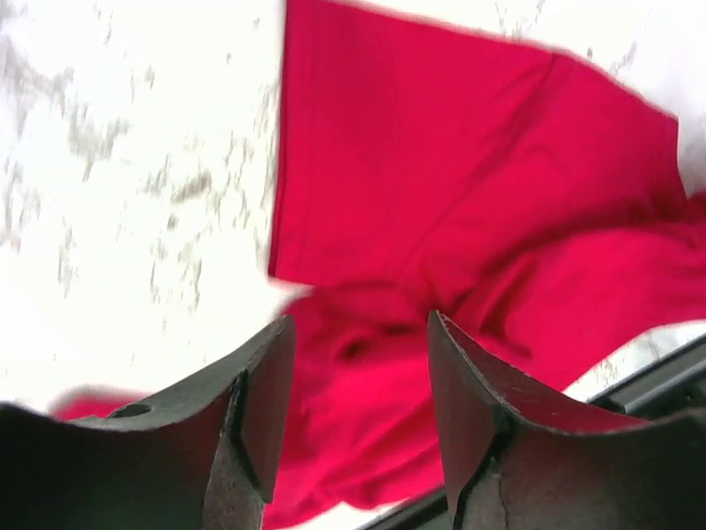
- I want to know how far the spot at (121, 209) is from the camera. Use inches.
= 9.3
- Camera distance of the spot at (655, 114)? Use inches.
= 13.6
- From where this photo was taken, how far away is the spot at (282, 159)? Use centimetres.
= 25.7
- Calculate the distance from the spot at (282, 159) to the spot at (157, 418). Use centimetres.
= 20.8
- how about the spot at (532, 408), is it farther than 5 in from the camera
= No.
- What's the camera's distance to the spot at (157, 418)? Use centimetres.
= 6.8
